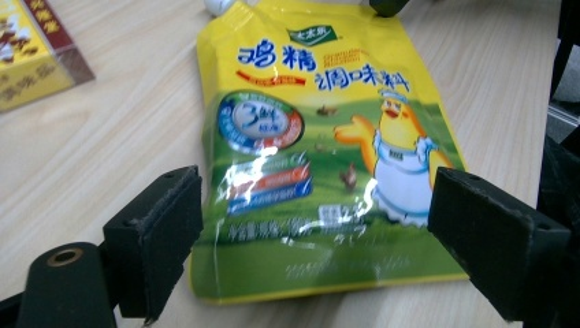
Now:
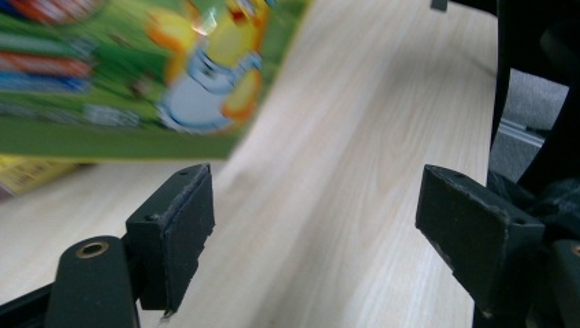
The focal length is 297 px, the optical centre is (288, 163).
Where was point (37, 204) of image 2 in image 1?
[26, 123]
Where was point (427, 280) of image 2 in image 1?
hidden
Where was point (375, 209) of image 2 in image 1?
hidden
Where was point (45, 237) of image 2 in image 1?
[36, 160]
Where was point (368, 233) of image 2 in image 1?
hidden
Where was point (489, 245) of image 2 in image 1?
on the gripper
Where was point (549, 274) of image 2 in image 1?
on the gripper
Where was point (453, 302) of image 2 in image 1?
hidden
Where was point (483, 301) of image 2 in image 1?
on the gripper
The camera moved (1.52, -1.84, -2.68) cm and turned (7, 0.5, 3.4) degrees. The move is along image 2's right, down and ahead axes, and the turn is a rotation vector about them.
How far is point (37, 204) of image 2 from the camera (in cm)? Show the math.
In image 1: (26, 123)
Lens distortion: small
Without the rotation = (26, 123) rotated by (-7, -0.5, -3.4) degrees = (22, 175)
Parallax in y = 175 - 204 = -29 px
Pixels from centre = 175 - 163 = 12 px
Depth = (focal length * move down - pixels from centre * move ahead) / parallax = (297 * (-1.84) - 12 * (-2.68)) / (-29) = (-546.48 - (-32.16)) / (-29) = -514.32 / (-29) = 17.7 cm
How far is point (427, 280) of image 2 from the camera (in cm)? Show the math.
In image 1: hidden, so can't triangulate
Depth by eye ≈ 17.1 cm
